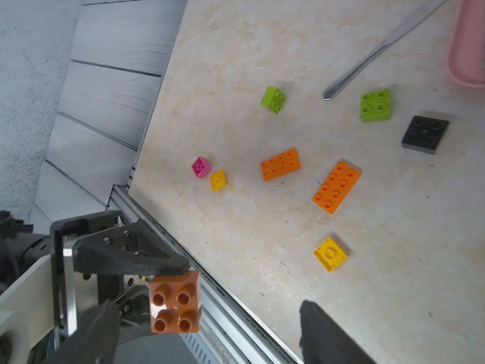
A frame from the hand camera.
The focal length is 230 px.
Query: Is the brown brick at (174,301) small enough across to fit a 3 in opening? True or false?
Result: true
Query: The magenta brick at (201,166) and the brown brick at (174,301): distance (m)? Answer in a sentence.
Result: In the real scene, the magenta brick at (201,166) and the brown brick at (174,301) are separated by 0.351 m, point to point.
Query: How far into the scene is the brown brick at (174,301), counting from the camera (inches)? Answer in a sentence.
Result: The brown brick at (174,301) is at a depth of 5.8 in.
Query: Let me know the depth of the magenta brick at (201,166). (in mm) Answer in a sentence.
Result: The magenta brick at (201,166) has a depth from the camera of 486 mm.
